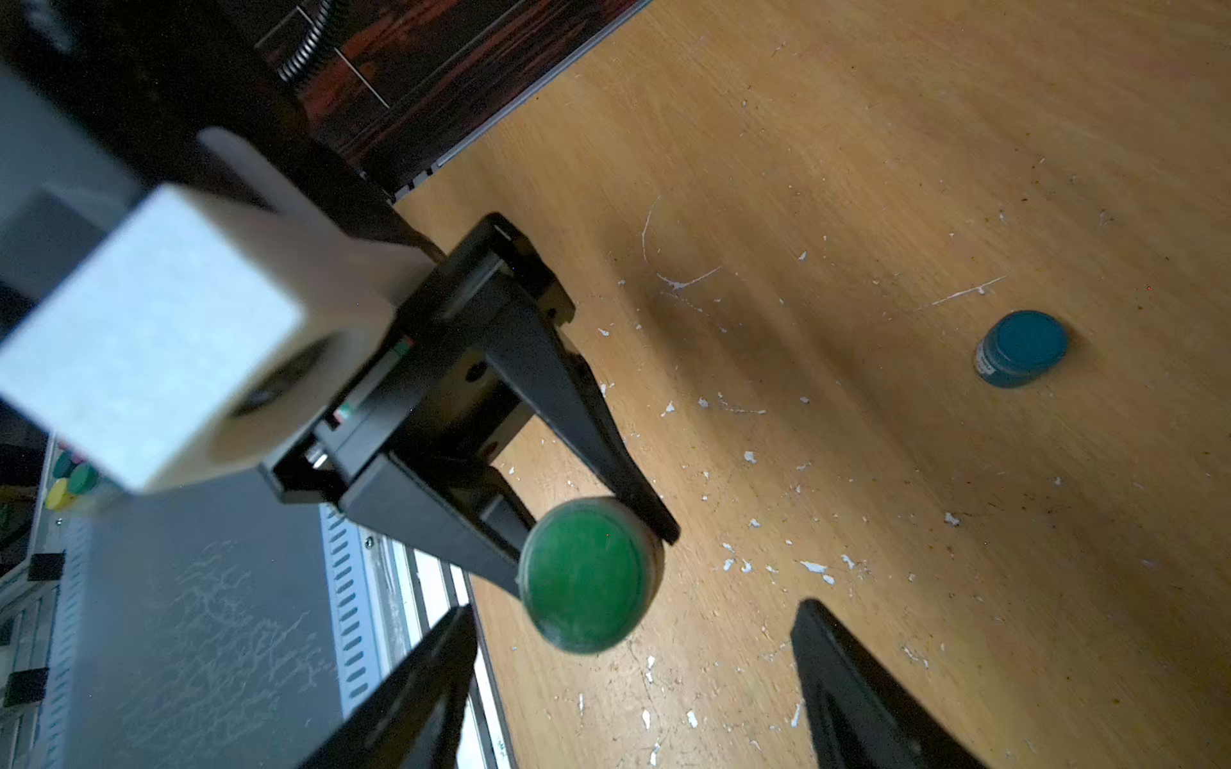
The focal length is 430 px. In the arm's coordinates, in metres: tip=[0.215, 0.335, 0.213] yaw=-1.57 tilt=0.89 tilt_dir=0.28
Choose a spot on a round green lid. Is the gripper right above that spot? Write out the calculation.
Round green lid: at (586, 577)
Spot straight below the gripper: (727, 587)
Error right in the image ≈ -0.008 m
Error up in the image ≈ 0.009 m
Image right, in the arm's axes = (cos(yaw), sin(yaw)) = (cos(-1.57), sin(-1.57)) = (0.001, -1.000)
Image up, in the arm's axes = (-sin(yaw), cos(yaw)) = (1.000, 0.001)
Move = error right × image right + error up × image up = -0.008 × (0.001, -1.000) + 0.009 × (1.000, 0.001) = (0.009, 0.008) m
New position = tip + move = (0.215, 0.335) + (0.009, 0.008) = (0.224, 0.343) m
Length of the move = √(0.009² + 0.008²) = 0.012 m
Lined up (within 0.02 m)? 0.012 < 0.02, so yes
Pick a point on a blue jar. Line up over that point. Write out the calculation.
Blue jar: at (1023, 348)
Spot straight below the gripper: (727, 587)
Error right in the image ≈ 0.171 m
Error up in the image ≈ 0.117 m
Image right, in the arm's axes = (cos(yaw), sin(yaw)) = (cos(-1.57), sin(-1.57)) = (0.001, -1.000)
Image up, in the arm's axes = (-sin(yaw), cos(yaw)) = (1.000, 0.001)
Move = error right × image right + error up × image up = 0.171 × (0.001, -1.000) + 0.117 × (1.000, 0.001) = (0.117, -0.171) m
New position = tip + move = (0.215, 0.335) + (0.117, -0.171) = (0.332, 0.164) m
Length of the move = √(0.117² + (-0.171)²) = 0.207 m
Lined up before the move (within 0.02 m)? 0.207 ≥ 0.02, so no
